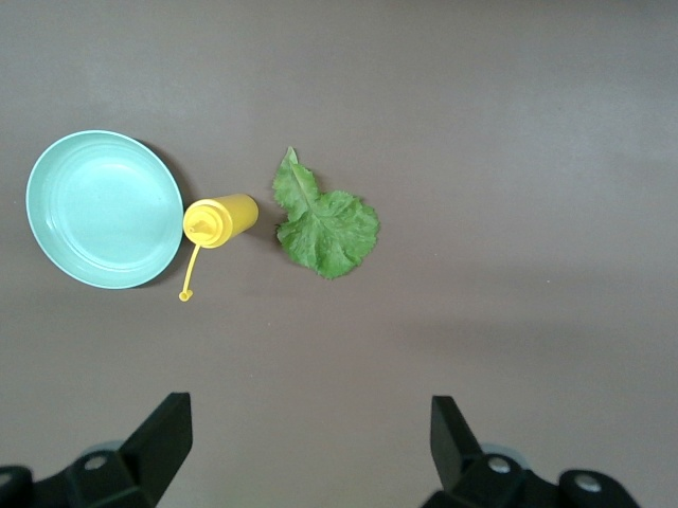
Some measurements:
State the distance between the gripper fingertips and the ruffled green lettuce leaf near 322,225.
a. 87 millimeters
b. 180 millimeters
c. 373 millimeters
c. 373 millimeters

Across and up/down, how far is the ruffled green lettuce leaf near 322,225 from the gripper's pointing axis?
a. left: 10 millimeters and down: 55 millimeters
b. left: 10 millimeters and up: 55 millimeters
b. left: 10 millimeters and up: 55 millimeters

